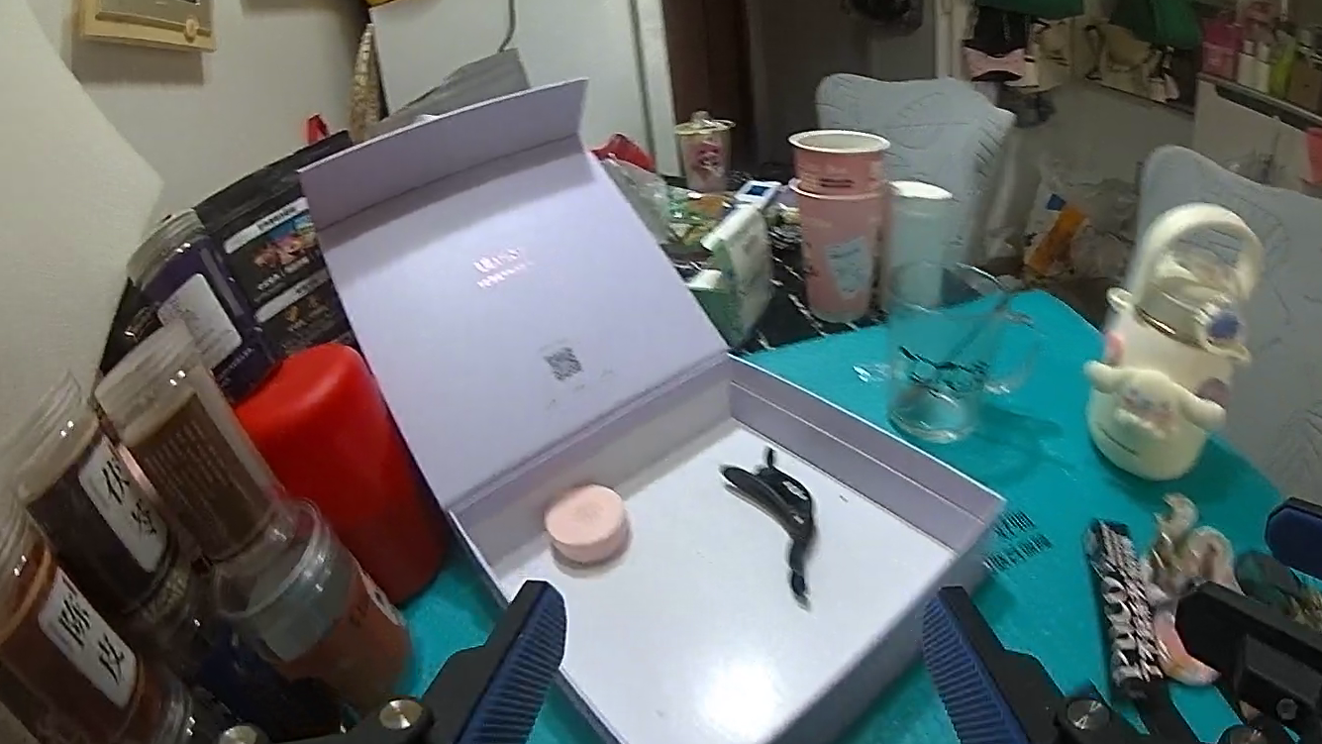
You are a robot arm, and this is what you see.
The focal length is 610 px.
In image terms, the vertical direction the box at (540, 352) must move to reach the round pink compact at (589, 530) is down.
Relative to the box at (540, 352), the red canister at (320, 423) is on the left in the image.
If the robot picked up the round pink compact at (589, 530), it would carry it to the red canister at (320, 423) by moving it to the left in the frame.
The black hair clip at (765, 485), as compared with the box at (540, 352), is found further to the right in the image.
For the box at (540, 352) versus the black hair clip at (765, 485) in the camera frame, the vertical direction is up.
